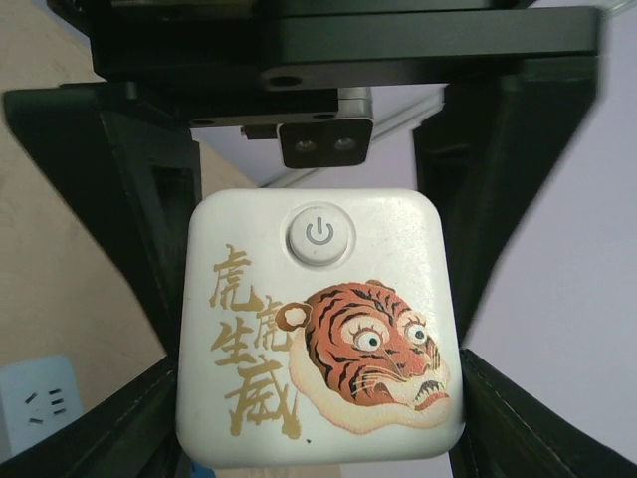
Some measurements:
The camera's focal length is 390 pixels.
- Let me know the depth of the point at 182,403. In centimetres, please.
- 6.6 cm from the camera.
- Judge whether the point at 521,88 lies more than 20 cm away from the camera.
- no
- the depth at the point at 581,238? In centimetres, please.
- That's 52.8 cm.
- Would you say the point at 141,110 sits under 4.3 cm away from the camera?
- no
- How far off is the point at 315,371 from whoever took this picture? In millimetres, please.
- 74 mm, roughly.
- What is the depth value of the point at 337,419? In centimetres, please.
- It's about 7.1 cm away.
